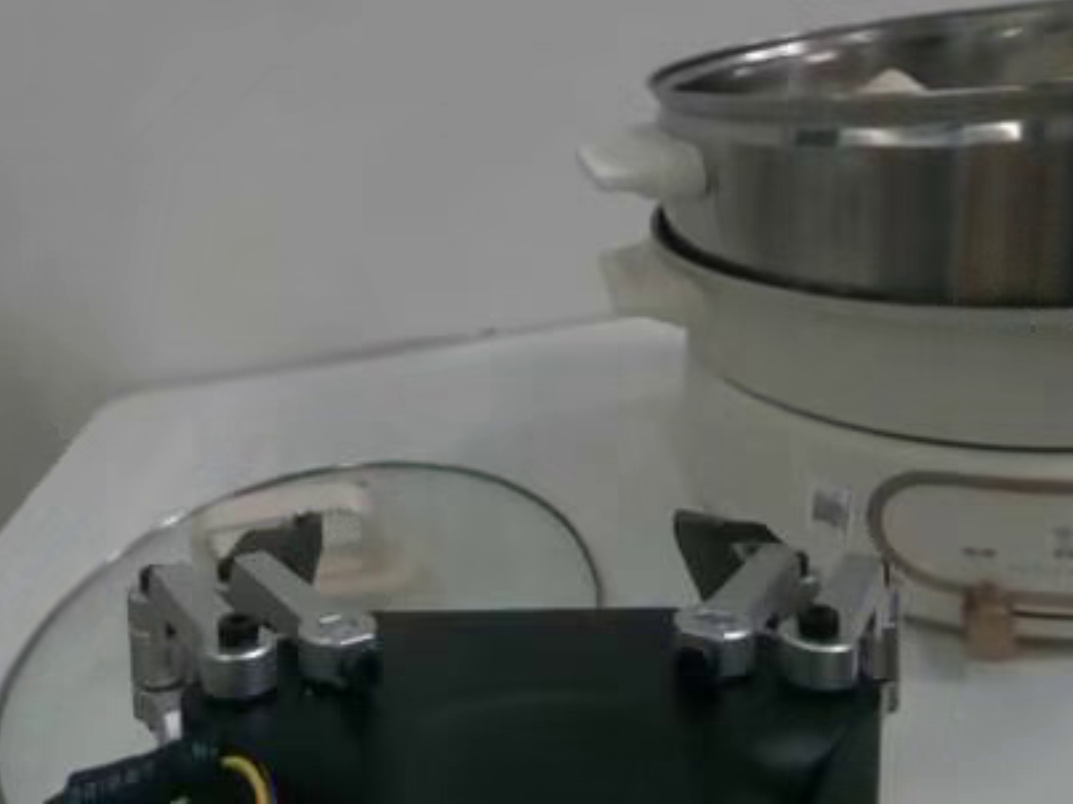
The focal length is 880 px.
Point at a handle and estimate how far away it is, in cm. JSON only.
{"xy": [645, 163], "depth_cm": 36.8}
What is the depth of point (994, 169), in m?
0.274
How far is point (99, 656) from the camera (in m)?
0.416
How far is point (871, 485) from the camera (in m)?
0.340
